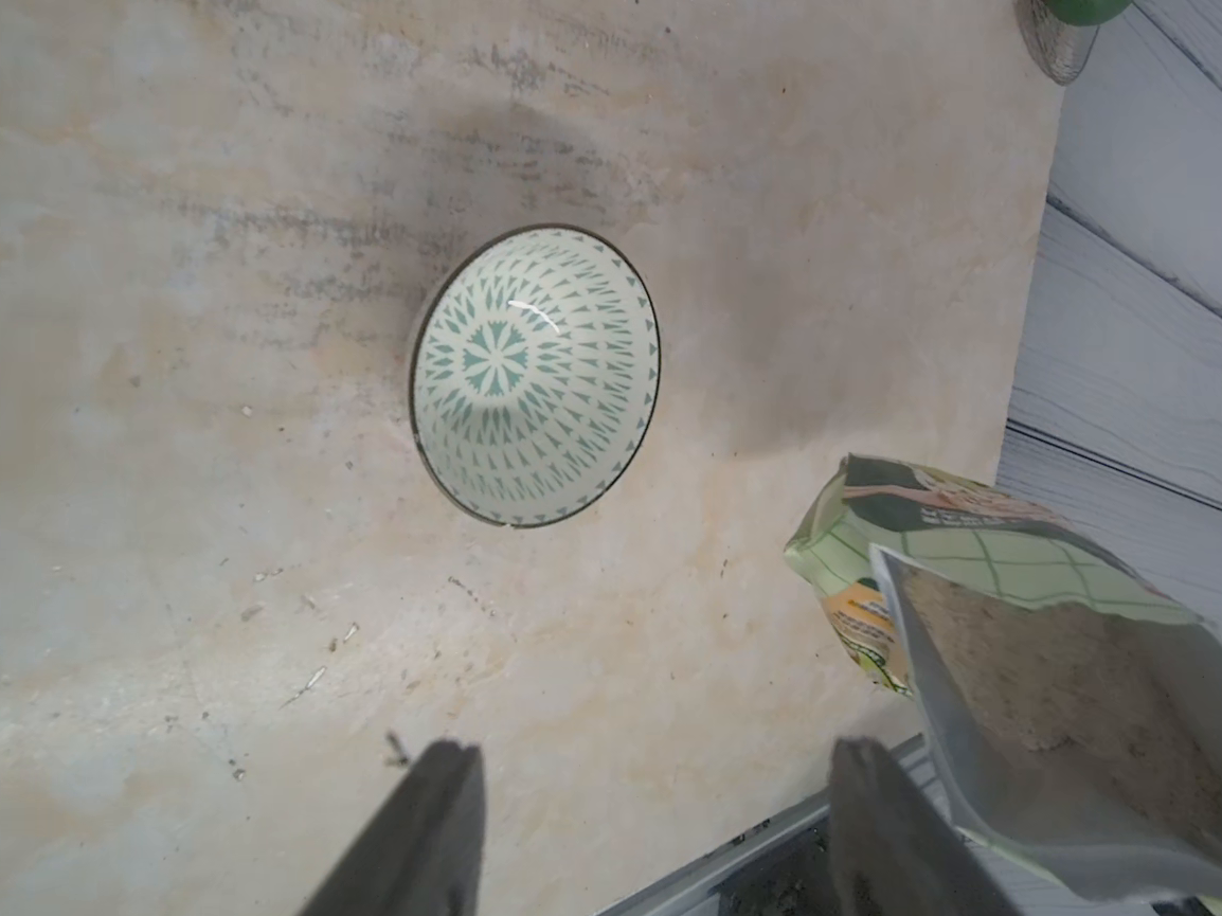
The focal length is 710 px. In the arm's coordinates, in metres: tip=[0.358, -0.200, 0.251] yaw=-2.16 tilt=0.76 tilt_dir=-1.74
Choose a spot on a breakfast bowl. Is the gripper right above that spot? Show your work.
Breakfast bowl: pixel (537, 375)
Going straight down, the gripper lands at: (231, 408)
Gap right in the image ~ 0.126 m
Gap up in the image ~ -0.003 m
Image right, in the arm's axes = (cos(yaw), sin(yaw)) = (cos(-2.16), sin(-2.16)) = (-0.556, -0.831)
Image up, in the arm's axes = (-sin(yaw), cos(yaw)) = (0.831, -0.556)
Move = gap right * image right + gap up * image up = 0.126 * (-0.556, -0.831) + (-0.003) * (0.831, -0.556) = (-0.073, -0.103) m
New position = tip + move = (0.358, -0.200) + (-0.073, -0.103) = (0.285, -0.303) m
Length of the move = sqrt((-0.073)**2 + (-0.103)**2) = 0.126 m
Lined up (within 0.02 m)? 0.126 >= 0.02, so no
